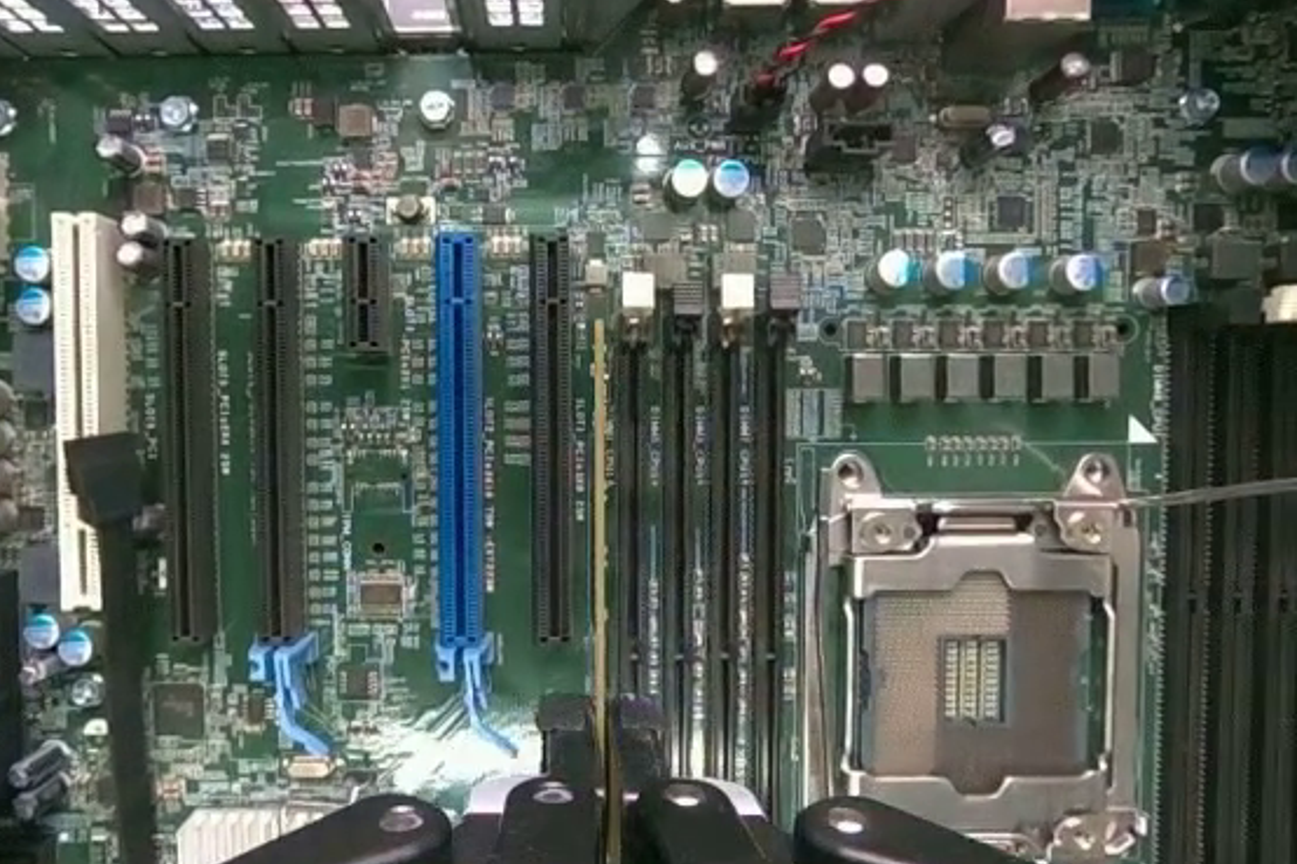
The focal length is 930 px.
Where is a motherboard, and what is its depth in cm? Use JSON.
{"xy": [675, 464], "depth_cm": 20.8}
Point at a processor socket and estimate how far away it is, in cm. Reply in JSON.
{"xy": [993, 609], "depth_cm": 20.7}
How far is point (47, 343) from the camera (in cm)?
20.5
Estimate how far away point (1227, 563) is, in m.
0.205
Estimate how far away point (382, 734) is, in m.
0.213
